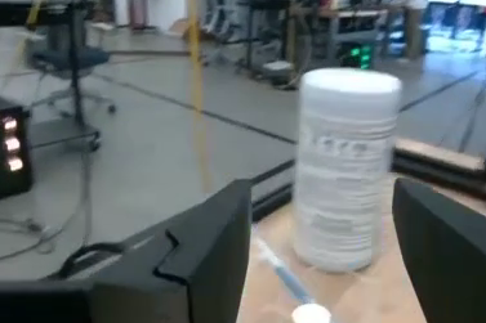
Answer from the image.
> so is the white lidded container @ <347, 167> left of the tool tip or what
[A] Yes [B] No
B
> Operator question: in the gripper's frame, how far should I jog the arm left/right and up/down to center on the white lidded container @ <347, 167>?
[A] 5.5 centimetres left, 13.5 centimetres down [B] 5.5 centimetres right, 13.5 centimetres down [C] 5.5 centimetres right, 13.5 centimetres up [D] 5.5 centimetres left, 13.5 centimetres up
B
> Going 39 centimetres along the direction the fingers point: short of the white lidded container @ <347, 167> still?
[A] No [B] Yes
A
